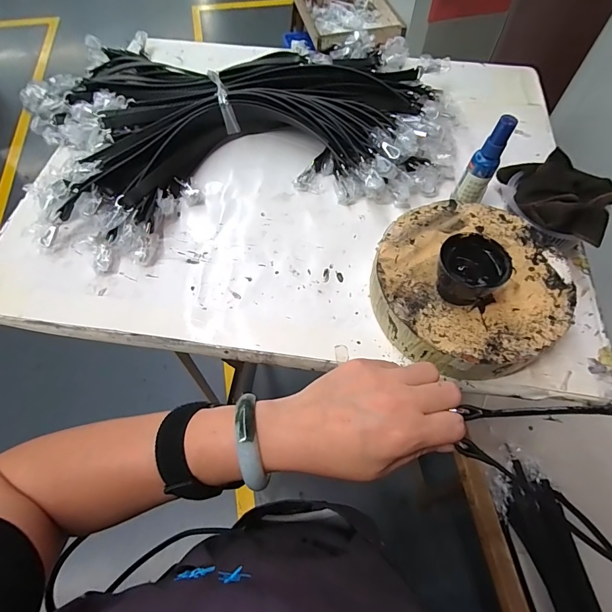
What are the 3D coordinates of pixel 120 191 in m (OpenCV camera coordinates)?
(-0.236, -0.146, 0.476)

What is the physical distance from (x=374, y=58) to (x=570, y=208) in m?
0.389

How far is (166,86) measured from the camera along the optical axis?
575 millimetres

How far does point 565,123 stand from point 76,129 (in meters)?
0.983

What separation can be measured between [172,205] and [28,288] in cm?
19.9

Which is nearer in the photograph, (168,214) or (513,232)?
(513,232)

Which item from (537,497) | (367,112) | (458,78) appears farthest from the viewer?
(537,497)

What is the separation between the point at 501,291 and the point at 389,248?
12.1cm

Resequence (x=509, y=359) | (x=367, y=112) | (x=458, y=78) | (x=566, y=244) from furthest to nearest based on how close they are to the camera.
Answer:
(x=458, y=78)
(x=367, y=112)
(x=566, y=244)
(x=509, y=359)

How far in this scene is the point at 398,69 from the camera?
23.21 inches

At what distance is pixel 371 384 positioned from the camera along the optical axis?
0.249m

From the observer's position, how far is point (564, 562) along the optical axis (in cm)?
66.7

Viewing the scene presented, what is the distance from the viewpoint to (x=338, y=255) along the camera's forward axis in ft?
1.536

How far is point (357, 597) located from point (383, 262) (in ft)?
0.946

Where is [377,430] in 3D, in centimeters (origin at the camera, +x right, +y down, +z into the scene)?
(4.4, 7.7, 23.3)

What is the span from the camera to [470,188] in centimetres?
45.6

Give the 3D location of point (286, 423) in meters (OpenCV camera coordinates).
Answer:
(-0.013, 0.079, 0.252)

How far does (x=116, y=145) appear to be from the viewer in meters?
0.512

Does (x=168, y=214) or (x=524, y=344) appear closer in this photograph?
(x=524, y=344)

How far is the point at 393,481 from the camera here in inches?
46.90

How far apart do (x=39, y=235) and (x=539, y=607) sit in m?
0.970

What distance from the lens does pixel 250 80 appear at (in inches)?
21.96
